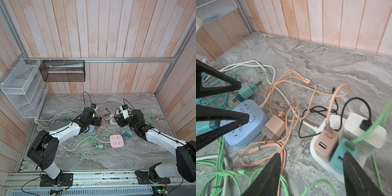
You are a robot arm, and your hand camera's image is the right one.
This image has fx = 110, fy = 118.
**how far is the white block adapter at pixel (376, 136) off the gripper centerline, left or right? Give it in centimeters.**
Right by 9.4 cm.

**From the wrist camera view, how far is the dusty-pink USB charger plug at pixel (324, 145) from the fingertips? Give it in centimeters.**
7.8 cm.

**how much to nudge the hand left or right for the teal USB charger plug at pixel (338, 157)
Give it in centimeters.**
Right by 4.2 cm.

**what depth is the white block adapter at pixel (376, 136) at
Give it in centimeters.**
15.3 cm.

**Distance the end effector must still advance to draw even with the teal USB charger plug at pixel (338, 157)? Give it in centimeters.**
4.2 cm.

